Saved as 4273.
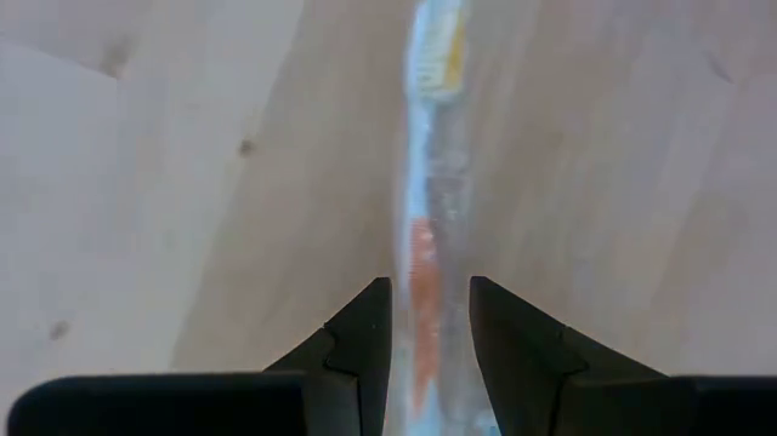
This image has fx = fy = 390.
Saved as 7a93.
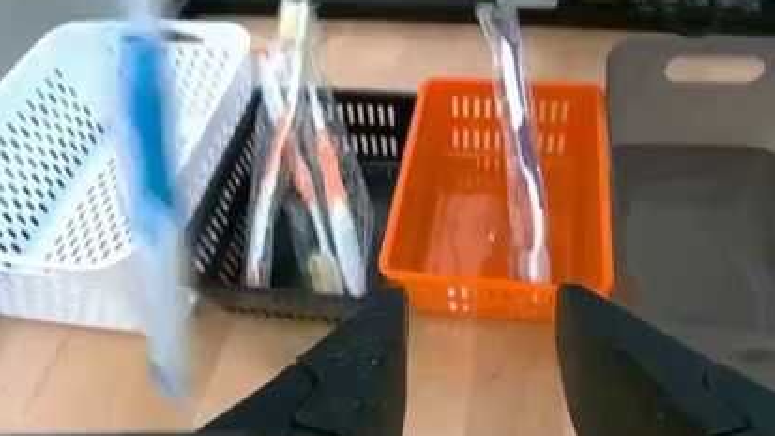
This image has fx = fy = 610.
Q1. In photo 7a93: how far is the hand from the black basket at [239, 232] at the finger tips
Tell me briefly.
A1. Approximately 28.4cm.

